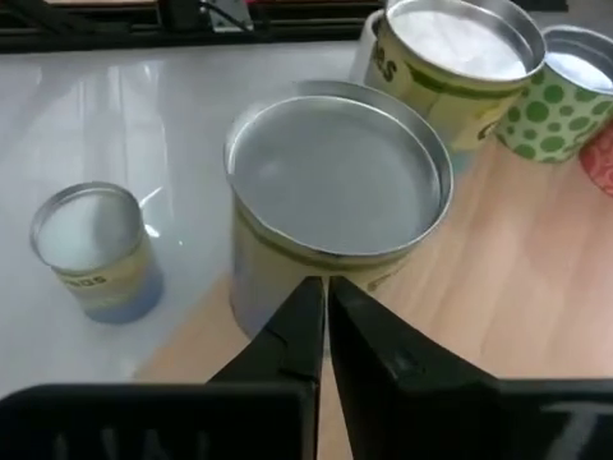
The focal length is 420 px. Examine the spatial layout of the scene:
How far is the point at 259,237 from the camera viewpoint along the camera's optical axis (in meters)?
0.127

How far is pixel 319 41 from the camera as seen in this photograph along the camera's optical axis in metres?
0.571

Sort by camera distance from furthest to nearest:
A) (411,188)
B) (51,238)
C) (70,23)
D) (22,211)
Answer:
(70,23) → (22,211) → (51,238) → (411,188)

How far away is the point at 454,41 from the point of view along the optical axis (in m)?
0.167

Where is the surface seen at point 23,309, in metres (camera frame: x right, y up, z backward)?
(-0.226, -0.064, -0.321)

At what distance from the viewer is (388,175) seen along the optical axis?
138mm

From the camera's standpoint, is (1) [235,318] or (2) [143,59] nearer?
(1) [235,318]

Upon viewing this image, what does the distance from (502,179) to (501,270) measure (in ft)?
0.221

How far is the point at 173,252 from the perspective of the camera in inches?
14.48

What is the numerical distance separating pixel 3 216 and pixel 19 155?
7.4 cm

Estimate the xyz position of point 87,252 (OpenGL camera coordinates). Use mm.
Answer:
(-137, -14, -254)

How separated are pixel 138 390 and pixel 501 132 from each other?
0.967 feet

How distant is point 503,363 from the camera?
198mm

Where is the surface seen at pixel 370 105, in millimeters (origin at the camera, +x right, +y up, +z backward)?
(23, 45, -150)

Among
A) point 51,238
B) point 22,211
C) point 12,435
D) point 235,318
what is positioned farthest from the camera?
point 22,211

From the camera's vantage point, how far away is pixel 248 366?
6.2cm

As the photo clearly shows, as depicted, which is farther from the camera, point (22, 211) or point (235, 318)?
point (22, 211)

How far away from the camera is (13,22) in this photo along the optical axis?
0.487 metres

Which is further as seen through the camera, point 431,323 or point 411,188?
point 431,323

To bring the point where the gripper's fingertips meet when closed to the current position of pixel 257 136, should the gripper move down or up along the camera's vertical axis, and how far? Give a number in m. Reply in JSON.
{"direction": "up", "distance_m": 0.050}

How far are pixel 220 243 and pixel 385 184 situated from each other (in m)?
0.267

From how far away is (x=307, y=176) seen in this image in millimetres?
132

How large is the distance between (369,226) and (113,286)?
21.4 cm

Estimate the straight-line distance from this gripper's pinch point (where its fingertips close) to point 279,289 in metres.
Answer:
0.038

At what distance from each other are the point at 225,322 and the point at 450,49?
14.9cm

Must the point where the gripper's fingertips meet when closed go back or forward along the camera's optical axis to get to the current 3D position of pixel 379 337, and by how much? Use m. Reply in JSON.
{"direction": "back", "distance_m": 0.038}

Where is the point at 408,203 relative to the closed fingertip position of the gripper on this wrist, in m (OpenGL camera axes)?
(0.025, 0.027, -0.024)
